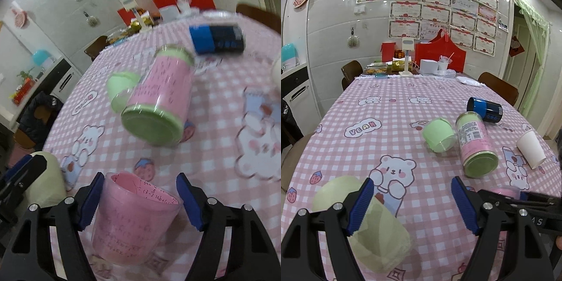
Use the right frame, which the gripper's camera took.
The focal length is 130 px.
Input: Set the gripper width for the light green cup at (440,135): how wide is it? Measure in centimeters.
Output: 5.7 cm.
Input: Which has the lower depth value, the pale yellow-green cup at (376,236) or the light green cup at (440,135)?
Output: The pale yellow-green cup.
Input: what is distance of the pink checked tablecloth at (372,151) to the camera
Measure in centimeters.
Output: 25.8 cm.
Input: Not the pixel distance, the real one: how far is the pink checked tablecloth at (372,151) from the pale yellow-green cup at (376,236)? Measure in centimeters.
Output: 18.2 cm.
